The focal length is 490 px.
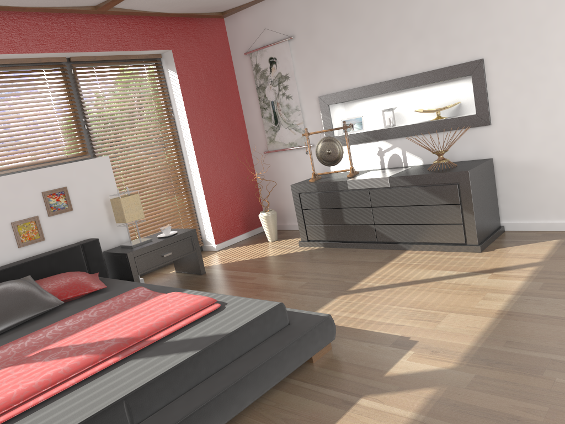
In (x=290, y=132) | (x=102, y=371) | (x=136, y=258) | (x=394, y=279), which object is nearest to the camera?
(x=102, y=371)

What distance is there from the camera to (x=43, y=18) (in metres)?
3.97

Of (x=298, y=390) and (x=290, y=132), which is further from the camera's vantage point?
(x=290, y=132)

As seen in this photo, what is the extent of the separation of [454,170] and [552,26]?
1.18 meters

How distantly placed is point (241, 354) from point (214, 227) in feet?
10.1

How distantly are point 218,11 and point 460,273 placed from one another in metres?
3.46

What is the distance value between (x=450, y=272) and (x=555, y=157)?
1.23 meters

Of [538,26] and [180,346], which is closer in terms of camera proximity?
[180,346]

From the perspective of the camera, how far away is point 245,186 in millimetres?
5579

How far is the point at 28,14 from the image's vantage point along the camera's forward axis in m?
3.89

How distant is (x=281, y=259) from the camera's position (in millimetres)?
4405

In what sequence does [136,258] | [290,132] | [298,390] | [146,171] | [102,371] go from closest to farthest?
[102,371] → [298,390] → [136,258] → [146,171] → [290,132]

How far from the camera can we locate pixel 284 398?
2171mm

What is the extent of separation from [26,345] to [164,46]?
3.28 m

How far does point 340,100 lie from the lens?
4.66 m

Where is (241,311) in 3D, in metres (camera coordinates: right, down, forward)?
(-0.21, 0.50, 2.46)

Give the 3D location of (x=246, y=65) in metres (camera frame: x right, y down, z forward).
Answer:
(-0.40, -1.60, 5.36)

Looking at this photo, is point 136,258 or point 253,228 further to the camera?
point 253,228

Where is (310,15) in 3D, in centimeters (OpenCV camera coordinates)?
(27, -187, 466)

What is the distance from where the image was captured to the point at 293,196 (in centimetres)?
464

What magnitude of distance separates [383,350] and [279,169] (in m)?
3.27

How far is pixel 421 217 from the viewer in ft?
12.5

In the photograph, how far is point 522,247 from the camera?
349cm
